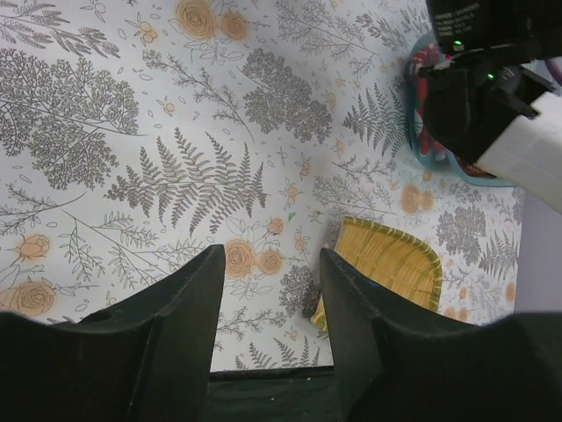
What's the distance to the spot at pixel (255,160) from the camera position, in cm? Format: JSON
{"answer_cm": 36.5}
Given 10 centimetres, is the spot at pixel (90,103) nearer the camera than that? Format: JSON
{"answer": false}
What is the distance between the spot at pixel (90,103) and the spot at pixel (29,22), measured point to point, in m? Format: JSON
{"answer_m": 0.068}
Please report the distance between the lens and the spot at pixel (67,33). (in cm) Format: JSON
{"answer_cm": 27.2}
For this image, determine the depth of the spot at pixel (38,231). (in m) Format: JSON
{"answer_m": 0.262}
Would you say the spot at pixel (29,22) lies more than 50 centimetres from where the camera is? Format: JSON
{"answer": false}
